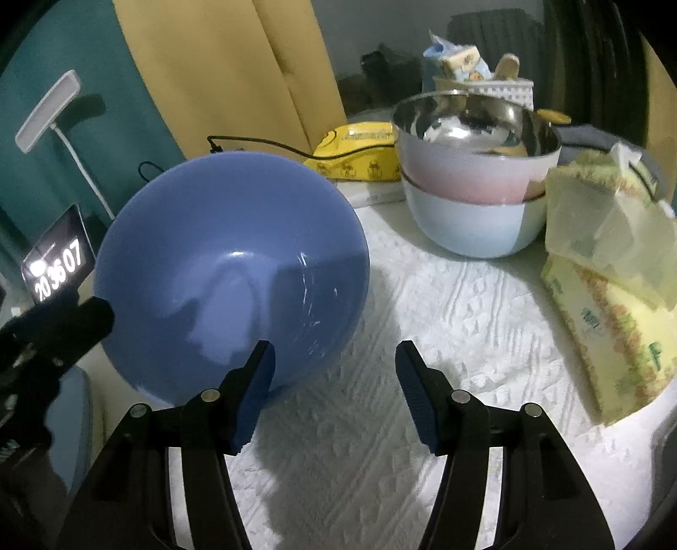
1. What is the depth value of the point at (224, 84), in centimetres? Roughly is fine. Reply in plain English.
Its depth is about 23 cm.
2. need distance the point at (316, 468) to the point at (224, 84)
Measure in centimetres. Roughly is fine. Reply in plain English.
~37 cm
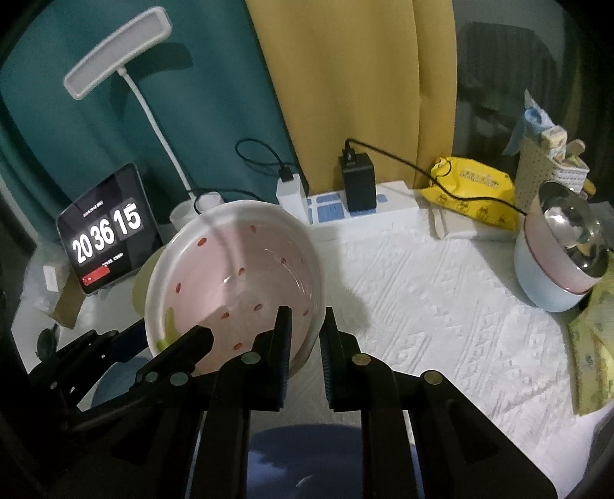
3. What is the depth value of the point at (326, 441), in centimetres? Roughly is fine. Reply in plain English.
Its depth is about 16 cm.
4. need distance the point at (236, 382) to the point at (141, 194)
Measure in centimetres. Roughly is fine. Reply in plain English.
~38 cm
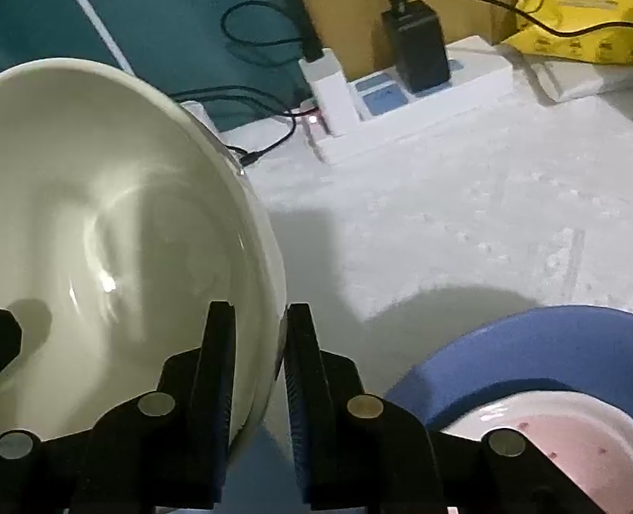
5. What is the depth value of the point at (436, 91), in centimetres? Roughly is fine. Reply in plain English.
Its depth is about 36 cm.
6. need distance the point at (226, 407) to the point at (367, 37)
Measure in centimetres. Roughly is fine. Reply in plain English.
~36 cm
